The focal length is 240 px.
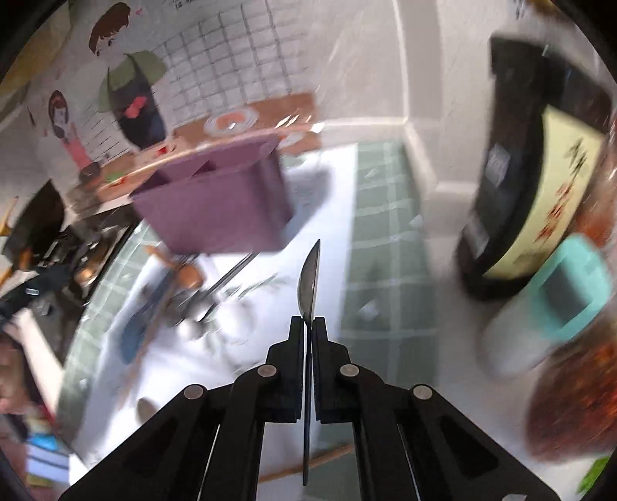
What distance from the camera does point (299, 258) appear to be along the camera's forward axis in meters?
0.251

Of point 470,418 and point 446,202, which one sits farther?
point 446,202

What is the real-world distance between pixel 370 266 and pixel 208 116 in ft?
1.335

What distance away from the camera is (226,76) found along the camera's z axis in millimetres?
314

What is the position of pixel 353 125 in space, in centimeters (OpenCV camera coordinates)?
(7.4, -20.9, 35.2)

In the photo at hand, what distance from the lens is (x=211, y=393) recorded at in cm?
6.5

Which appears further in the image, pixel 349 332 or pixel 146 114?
pixel 146 114

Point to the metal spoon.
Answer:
(311, 278)

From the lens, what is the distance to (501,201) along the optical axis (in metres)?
0.114

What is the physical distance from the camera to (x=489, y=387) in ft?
0.410

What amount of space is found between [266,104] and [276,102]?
0.060 ft

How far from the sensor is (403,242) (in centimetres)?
21.6

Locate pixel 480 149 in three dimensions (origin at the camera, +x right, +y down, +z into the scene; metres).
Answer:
(0.157, -0.095, 0.161)

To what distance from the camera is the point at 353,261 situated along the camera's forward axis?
23.1 centimetres

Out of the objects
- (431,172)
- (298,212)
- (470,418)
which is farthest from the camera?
(298,212)

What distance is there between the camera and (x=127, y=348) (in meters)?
0.210

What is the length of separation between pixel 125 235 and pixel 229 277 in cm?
30.2

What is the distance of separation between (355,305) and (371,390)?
0.458 feet
